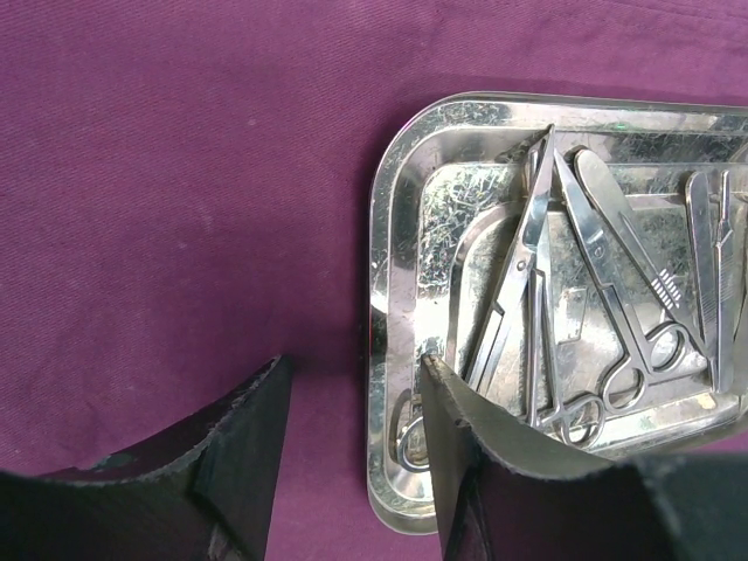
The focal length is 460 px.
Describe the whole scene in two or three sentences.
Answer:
A shiny metal tray holding several metal instruments, including scissor-like tools with ring handles and tweezers, sits on a purple cloth. Two dark gripper fingers reach in from the bottom of the view. The left part of the cloth is bare.
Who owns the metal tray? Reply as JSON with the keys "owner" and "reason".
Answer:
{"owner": null, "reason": "The photo can't show who owns the tray."}
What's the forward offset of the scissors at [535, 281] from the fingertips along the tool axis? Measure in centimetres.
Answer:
Projected onto the approach axis, the distance from the fingertips to the scissors at [535, 281] comes to 3.4 cm.
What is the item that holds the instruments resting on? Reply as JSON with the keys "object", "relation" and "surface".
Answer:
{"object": "metal tray", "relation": "on", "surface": "purple cloth"}
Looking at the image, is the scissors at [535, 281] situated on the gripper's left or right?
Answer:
With respect to the fingers, the scissors at [535, 281] is located on the right.
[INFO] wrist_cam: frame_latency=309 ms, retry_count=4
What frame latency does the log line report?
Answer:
The log line reports a frame latency of 309 ms.
